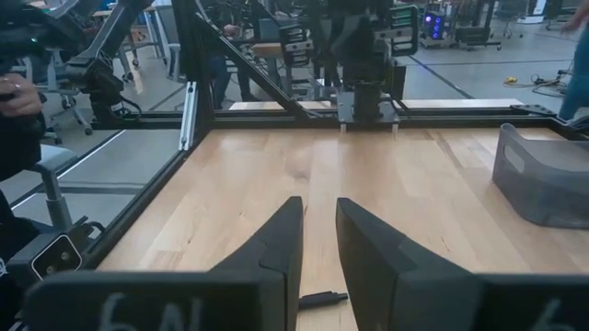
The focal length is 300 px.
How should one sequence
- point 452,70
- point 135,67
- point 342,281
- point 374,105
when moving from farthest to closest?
point 135,67 → point 452,70 → point 374,105 → point 342,281

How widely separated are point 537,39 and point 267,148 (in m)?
6.281

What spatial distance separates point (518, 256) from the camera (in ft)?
1.058

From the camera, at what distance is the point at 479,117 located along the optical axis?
638 millimetres

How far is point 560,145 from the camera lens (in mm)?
426

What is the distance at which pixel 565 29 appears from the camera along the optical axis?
4.879m

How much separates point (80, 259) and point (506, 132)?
552mm

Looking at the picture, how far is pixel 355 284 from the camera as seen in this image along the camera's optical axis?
0.087 metres

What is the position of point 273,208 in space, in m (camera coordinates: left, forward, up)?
(0.029, 0.417, -0.061)

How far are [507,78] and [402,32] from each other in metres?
4.118

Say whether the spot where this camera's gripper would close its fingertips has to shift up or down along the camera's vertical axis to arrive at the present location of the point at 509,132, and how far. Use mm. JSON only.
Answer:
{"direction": "up", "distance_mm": 62}

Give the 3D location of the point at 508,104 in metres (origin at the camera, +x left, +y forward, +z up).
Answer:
(-0.524, 0.725, 0.147)

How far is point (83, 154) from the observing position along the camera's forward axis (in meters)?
2.552

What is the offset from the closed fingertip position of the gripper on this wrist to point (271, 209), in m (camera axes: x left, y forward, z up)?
(0.043, 0.306, -0.044)

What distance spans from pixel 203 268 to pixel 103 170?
242.0 cm

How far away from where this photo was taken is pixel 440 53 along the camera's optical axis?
15.226 ft

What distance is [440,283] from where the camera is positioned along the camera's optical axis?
5.0 cm

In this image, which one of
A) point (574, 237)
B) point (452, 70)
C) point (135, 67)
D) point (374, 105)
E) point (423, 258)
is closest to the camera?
point (423, 258)

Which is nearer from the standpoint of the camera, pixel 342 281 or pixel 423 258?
pixel 423 258

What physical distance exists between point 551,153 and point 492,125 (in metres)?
0.210

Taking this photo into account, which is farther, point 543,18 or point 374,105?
point 543,18

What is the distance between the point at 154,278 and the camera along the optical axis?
0.111ft

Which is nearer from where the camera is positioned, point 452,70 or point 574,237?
point 574,237

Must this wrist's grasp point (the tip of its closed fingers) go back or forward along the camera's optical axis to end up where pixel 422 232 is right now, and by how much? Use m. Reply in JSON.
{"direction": "forward", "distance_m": 0.253}

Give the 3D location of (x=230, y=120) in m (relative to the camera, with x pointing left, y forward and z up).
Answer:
(0.145, 0.677, 0.098)

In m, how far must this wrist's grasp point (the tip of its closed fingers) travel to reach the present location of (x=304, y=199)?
0.327

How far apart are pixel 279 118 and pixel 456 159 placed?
0.367 metres
